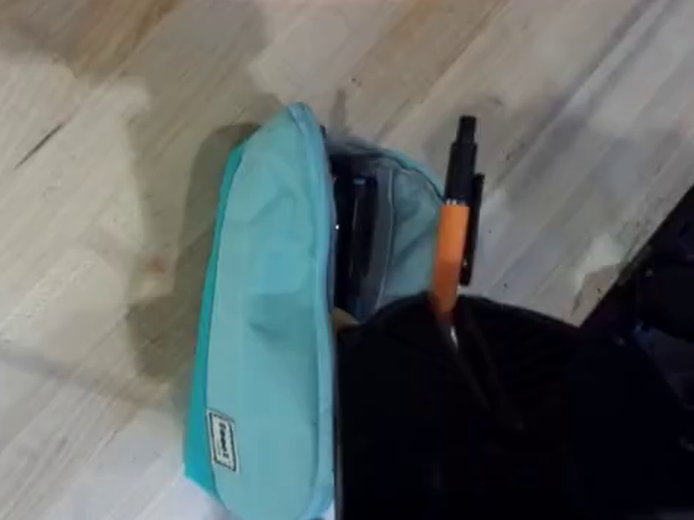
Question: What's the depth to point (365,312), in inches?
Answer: 12.2 inches

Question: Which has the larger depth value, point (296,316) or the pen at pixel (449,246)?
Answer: point (296,316)

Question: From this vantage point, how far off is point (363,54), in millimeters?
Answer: 324 millimeters

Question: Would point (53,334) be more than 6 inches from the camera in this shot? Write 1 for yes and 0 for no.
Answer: 1

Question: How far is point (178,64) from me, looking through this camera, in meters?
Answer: 0.281 meters

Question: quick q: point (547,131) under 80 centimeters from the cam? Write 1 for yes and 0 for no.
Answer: 1

